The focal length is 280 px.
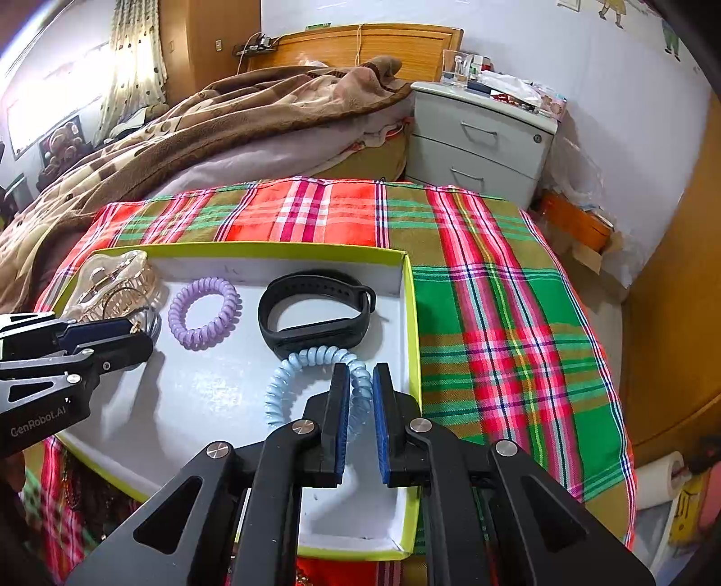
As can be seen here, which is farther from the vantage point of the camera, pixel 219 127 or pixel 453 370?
pixel 219 127

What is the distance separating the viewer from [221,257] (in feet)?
0.548

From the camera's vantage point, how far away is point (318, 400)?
0.318 ft

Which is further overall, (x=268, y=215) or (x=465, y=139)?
(x=465, y=139)

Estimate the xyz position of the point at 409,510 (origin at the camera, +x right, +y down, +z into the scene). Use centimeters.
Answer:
(1.8, 7.2, 7.5)

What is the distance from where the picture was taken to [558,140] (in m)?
0.605

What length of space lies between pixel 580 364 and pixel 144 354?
0.918ft

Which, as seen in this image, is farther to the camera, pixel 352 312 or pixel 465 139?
pixel 465 139

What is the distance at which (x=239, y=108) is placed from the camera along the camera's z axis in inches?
28.20

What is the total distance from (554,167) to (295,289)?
3.169 ft

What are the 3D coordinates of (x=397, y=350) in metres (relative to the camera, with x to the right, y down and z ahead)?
(0.021, 0.026, 0.150)

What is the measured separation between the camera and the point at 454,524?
0.040 metres

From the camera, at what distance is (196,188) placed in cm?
40.3

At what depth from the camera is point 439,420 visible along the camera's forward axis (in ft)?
0.414

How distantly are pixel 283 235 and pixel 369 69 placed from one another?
2.394 ft

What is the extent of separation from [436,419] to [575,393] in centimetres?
9.7

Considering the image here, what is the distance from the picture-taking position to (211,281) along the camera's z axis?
17.1 cm

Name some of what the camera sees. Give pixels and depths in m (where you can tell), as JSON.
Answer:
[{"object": "green-rimmed tray", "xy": [412, 316], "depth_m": 0.130}, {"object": "pale blue coil tie", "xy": [293, 374]}, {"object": "black band", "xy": [315, 307]}]
